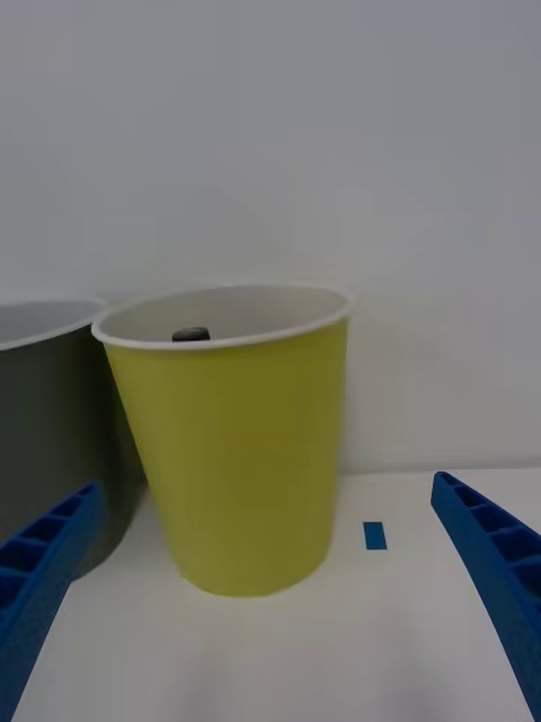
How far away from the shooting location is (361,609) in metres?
0.36

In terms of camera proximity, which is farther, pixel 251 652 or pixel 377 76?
pixel 377 76

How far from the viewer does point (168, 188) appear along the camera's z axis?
1.381ft

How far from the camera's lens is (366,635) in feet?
1.09

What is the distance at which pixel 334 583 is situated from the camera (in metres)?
0.38

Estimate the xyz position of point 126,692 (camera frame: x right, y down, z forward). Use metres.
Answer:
(-0.097, 0.229, 0.305)

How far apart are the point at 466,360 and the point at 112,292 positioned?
38.3 cm

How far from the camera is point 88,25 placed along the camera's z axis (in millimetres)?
379

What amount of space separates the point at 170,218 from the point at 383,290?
0.22 metres

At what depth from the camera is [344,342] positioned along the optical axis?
0.34m

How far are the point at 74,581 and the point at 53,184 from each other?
1.234ft

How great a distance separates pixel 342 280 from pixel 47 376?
28.4 cm

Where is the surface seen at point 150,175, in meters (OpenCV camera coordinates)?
(-0.109, -0.179, 0.417)

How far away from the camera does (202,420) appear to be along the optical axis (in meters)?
0.30

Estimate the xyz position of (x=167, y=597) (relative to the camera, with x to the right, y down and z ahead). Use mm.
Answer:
(-86, 202, 382)

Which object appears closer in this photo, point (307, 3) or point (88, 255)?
point (307, 3)

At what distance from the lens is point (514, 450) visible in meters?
0.52

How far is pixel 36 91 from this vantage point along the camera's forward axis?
1.304ft

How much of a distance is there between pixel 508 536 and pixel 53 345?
31.2cm

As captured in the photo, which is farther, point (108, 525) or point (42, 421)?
point (108, 525)

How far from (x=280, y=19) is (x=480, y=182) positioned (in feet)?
0.75
